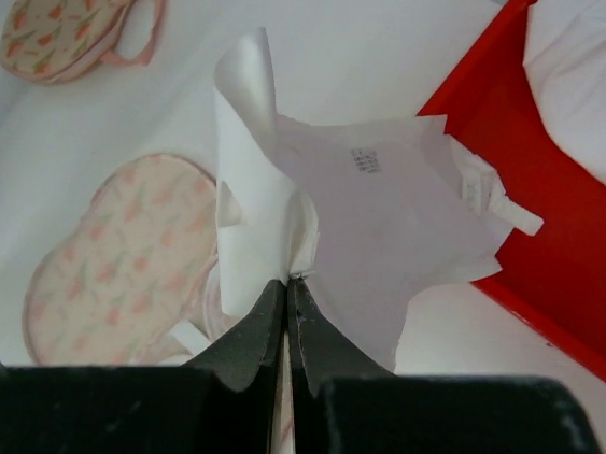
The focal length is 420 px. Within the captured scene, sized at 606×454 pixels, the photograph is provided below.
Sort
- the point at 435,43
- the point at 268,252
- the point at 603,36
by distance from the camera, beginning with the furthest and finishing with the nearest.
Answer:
the point at 435,43 → the point at 603,36 → the point at 268,252

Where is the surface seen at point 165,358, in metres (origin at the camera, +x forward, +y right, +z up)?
(0.464, -0.154, -0.147)

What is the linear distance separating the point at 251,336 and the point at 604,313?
0.411 metres

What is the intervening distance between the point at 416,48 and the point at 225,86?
1.313 feet

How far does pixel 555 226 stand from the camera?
1.328 ft

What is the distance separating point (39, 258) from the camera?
533mm

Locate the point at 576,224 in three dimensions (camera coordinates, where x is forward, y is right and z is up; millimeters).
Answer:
(401, 260, 3)

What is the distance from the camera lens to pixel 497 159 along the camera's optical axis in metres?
0.426

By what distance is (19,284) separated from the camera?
0.532 metres

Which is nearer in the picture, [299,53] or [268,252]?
[268,252]

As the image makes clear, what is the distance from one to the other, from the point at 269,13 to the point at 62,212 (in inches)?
14.44

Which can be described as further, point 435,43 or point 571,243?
point 435,43

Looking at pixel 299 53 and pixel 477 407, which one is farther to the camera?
pixel 299 53

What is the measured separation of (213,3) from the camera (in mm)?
550

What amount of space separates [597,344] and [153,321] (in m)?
0.450

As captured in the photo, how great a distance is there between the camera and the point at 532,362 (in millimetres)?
392

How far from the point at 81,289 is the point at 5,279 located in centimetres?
12.0

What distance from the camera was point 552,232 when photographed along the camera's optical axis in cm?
40.4

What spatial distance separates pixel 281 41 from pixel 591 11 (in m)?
0.316

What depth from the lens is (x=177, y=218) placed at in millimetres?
492

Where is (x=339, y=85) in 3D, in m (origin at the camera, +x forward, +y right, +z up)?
(0.489, 0.042, 0.163)

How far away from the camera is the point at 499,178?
0.422 meters

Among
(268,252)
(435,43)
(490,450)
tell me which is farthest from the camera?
(435,43)
